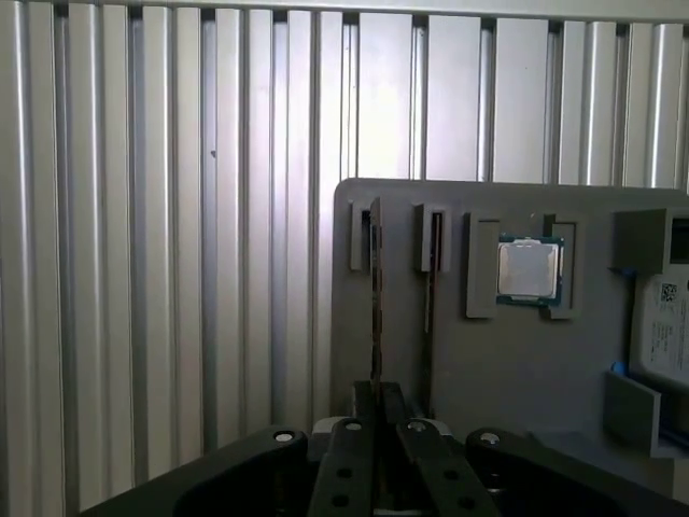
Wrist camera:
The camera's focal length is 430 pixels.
Operator: How far is the spot at (x=596, y=296) from the holder near (x=506, y=367)?
Robot: 66 millimeters
Operator: I want to know how far the spot at (x=387, y=275) is from the spot at (x=624, y=411).
Robot: 148 millimeters
Operator: What's the distance from my viewpoint to the spot at (x=596, y=296)?
Robot: 242 millimeters
Operator: What's the depth to the spot at (x=387, y=275)?
Robot: 236 millimeters
Operator: Is the holder near (x=506, y=367) at less than 200 millimeters from the camera? Answer yes or no.
Robot: no
Operator: Compute the depth of the spot at (x=665, y=360) in camera coordinates.
Robot: 215 millimeters
Operator: Please tell me the depth of the spot at (x=38, y=106) as seen from the camera.
Robot: 233 millimeters
